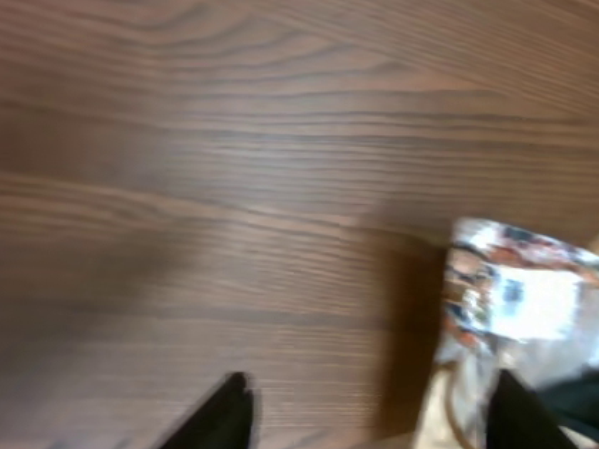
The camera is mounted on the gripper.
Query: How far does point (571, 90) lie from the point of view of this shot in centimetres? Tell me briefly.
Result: About 38.6cm.
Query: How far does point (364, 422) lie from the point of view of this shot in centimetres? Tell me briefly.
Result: About 36.3cm.
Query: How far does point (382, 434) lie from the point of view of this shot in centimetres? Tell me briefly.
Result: About 37.0cm.
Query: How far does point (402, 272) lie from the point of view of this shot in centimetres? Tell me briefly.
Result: About 35.8cm.
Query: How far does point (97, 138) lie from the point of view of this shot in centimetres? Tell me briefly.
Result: About 29.0cm.
